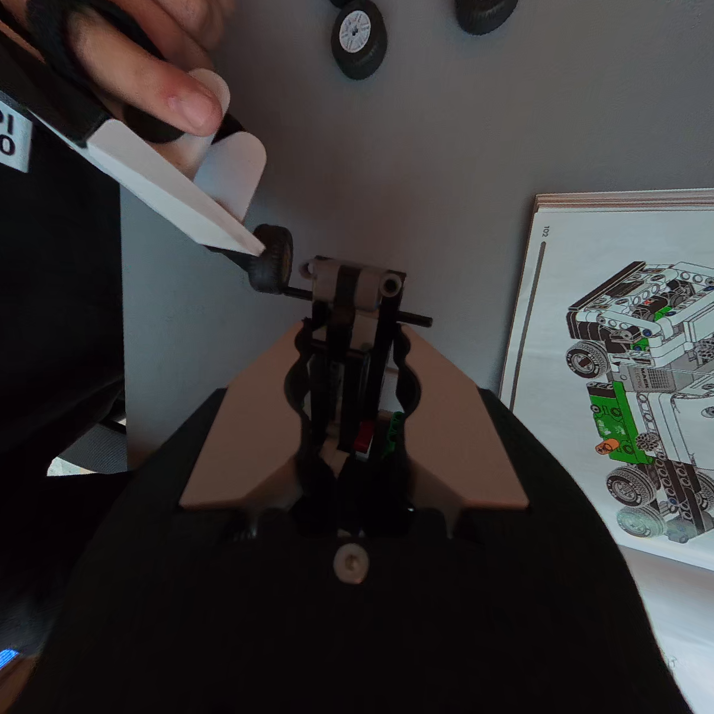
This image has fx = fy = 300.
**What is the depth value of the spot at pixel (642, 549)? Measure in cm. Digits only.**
17.2

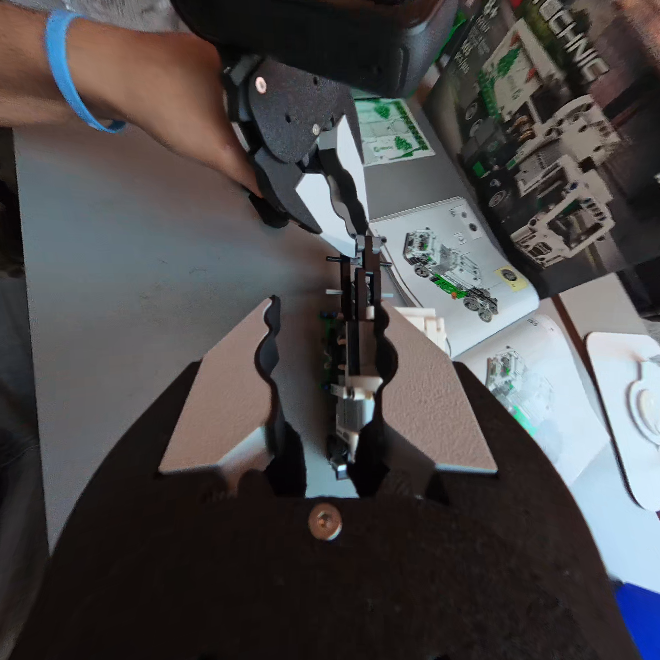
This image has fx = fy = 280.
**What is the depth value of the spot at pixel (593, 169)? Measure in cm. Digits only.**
29.2

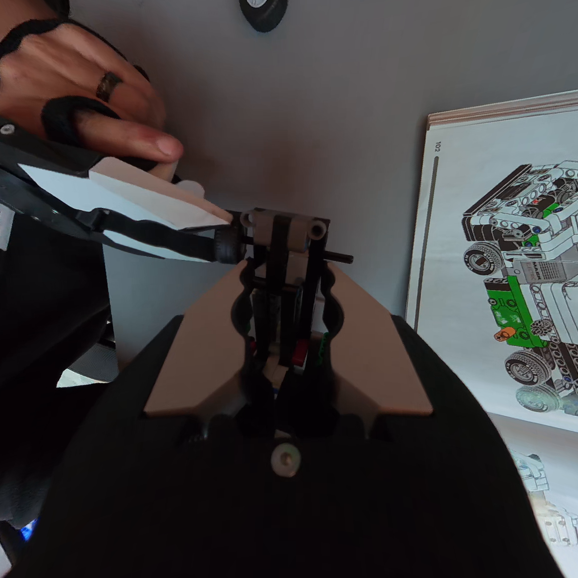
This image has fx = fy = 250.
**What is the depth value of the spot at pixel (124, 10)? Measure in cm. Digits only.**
20.6

